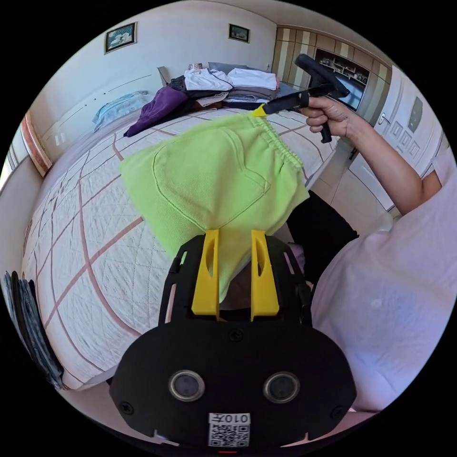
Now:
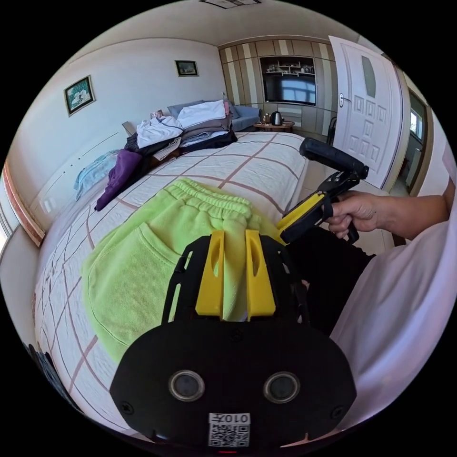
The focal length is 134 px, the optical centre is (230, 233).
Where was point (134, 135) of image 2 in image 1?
[180, 79]
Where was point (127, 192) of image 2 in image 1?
[165, 125]
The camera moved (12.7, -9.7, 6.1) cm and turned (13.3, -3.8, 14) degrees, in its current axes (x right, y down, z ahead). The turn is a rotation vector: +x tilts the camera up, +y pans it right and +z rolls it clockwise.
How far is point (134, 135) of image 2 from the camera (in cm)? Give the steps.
Same point in image 1: (180, 79)
Lens distortion: too large to triangulate
Depth ≈ 56.2 cm
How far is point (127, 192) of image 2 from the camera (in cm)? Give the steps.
Same point in image 1: (165, 125)
Lens distortion: too large to triangulate
Depth ≈ 47.4 cm
